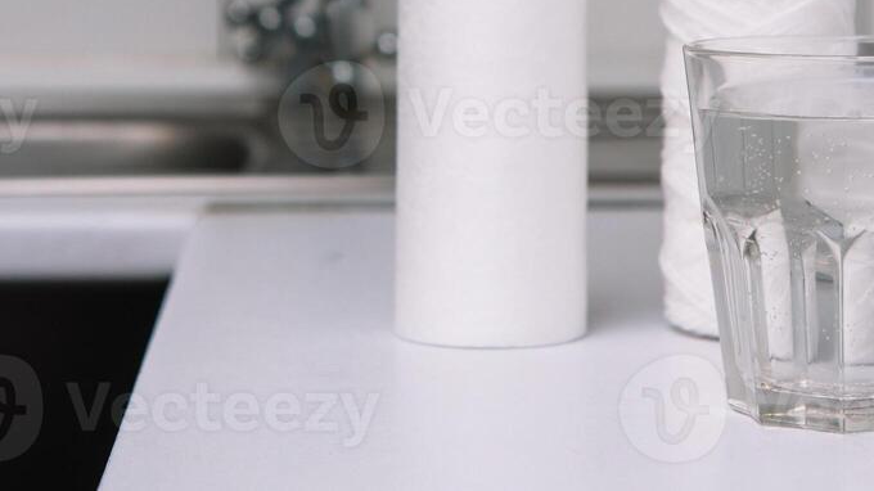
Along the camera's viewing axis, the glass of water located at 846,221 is 29 in out.
